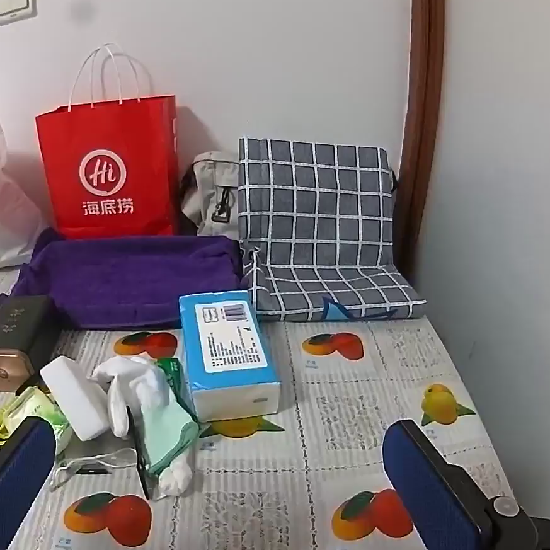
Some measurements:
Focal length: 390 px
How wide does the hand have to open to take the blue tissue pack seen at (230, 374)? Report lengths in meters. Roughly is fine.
0.09 m
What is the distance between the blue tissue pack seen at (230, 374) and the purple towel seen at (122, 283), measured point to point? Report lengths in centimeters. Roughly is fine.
31 cm
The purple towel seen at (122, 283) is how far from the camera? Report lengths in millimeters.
617 mm
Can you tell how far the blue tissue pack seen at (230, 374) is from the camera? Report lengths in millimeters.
384 mm
